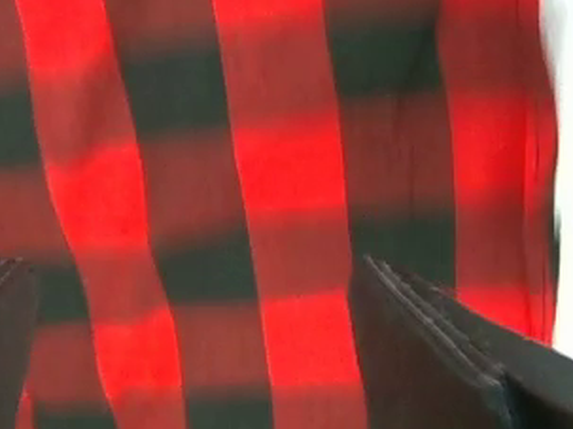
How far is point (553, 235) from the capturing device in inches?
11.49

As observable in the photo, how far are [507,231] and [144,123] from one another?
0.468ft

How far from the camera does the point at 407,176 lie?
28.2 cm

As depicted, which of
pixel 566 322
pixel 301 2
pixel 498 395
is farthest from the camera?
pixel 566 322

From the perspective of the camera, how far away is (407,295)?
12.1 cm

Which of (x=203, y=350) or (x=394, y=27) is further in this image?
(x=203, y=350)

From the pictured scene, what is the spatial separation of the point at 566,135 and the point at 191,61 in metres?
0.137

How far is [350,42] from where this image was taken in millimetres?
262

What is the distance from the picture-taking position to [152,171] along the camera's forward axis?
287 mm

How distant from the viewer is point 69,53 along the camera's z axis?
27.0 cm

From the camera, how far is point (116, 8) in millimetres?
262

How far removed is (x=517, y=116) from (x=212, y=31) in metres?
0.112

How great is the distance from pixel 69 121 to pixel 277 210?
88 mm

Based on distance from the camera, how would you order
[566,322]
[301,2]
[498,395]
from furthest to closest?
[566,322] > [301,2] > [498,395]

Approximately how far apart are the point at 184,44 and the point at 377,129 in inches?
3.02

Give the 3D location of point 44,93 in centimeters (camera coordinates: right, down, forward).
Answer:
(-9.3, -4.7, 27.7)

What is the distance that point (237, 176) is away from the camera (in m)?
0.287

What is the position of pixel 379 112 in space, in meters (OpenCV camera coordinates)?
(0.033, -0.037, 0.273)

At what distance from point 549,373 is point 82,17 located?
22.2cm

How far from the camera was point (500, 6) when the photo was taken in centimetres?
25.6

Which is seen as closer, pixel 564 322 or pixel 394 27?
pixel 394 27

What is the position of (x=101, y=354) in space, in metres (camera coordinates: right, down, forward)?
(-0.081, 0.061, 0.323)
